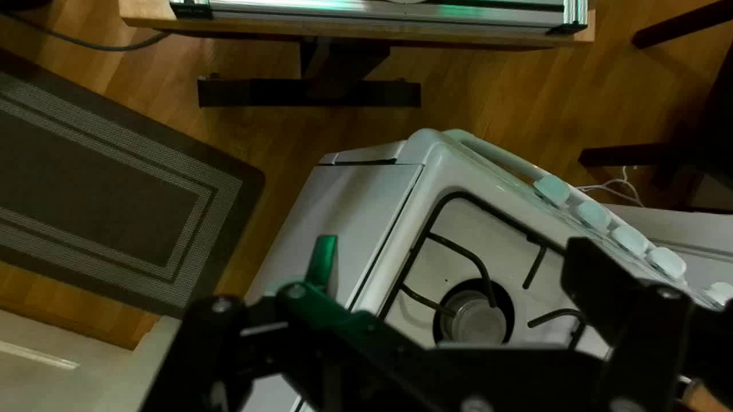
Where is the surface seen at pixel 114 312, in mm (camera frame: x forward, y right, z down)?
(1160, -704, 289)

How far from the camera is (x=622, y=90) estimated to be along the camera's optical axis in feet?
5.015

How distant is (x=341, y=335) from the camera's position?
0.298ft

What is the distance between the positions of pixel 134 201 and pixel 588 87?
4.976ft

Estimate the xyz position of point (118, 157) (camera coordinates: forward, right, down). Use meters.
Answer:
(1.130, -0.675, -0.134)

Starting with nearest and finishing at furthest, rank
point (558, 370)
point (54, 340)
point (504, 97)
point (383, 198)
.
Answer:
point (558, 370) → point (383, 198) → point (54, 340) → point (504, 97)

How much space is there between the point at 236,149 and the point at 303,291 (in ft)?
3.825

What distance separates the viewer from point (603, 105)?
59.64 inches

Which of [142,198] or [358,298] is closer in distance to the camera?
[358,298]

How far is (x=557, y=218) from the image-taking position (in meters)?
0.478

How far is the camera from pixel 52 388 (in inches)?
34.15

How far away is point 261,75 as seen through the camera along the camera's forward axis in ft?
3.958

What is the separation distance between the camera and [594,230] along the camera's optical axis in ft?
1.716

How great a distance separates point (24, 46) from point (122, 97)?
24.6 centimetres

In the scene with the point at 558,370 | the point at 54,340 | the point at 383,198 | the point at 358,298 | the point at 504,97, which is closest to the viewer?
the point at 558,370

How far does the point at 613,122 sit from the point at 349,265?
1.442 m

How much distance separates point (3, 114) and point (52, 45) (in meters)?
0.212

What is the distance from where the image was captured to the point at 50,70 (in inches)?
42.49

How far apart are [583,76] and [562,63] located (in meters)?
0.097

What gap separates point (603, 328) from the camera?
133mm

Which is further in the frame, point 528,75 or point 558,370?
point 528,75

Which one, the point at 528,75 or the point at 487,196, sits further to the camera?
the point at 528,75

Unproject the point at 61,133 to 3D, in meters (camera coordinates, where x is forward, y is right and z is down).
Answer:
(1.092, -0.801, -0.192)
